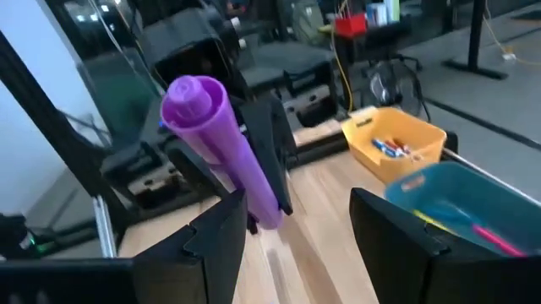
What's the z-distance of the surface at column 17, row 145 from the camera?
267.3 cm
The surface at column 141, row 116 is further than the surface at column 276, row 119 by how much?
231.8 cm
Is the surface at column 150, row 251 nearer the camera than the surface at column 524, row 209, or is it the reverse?
The surface at column 150, row 251
What depth would a depth sensor at the camera report for the surface at column 237, row 255?
9.0 cm
what depth is the surface at column 298, row 50 at
126.2 cm
how far is the surface at column 141, row 116 from the surface at column 237, row 255 in real life
274.1 cm
